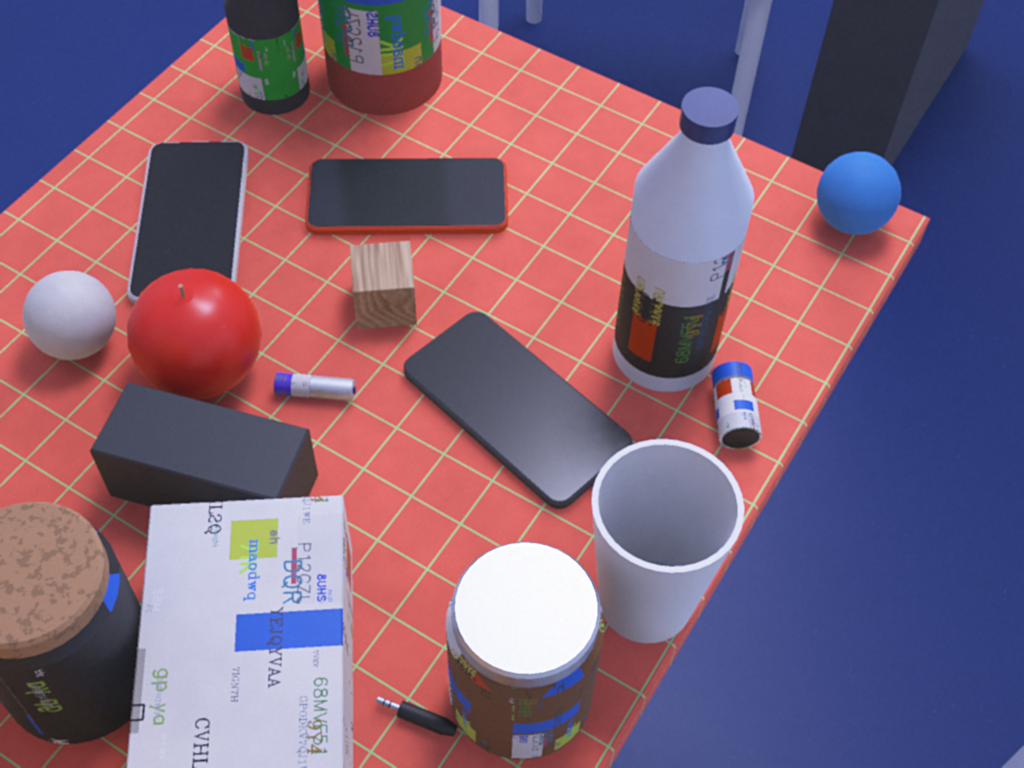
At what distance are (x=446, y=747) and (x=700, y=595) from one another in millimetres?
160

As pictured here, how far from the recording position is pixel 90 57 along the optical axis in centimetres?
231.3

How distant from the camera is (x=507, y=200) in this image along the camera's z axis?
0.94 meters

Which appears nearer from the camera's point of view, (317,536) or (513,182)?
(317,536)

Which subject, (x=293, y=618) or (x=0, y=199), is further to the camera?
(x=0, y=199)

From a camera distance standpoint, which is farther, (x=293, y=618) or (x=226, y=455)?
(x=226, y=455)

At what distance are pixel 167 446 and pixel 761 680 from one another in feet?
3.64

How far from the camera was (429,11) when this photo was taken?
3.076ft

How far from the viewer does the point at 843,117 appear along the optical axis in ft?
6.72

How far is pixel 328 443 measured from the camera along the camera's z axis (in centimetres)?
82.6

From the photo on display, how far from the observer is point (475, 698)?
0.66 m

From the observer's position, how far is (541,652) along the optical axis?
2.066ft

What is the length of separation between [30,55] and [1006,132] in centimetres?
169.0

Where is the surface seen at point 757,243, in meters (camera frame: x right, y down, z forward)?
(0.172, -0.098, 0.926)

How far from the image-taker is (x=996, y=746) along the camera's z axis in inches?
64.52

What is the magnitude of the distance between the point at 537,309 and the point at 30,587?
38.7 centimetres

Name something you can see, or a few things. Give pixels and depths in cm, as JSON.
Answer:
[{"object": "phone", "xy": [517, 408], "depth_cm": 83.4}, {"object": "cup", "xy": [661, 527], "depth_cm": 75.4}]

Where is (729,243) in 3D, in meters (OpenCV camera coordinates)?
(0.122, -0.079, 0.743)
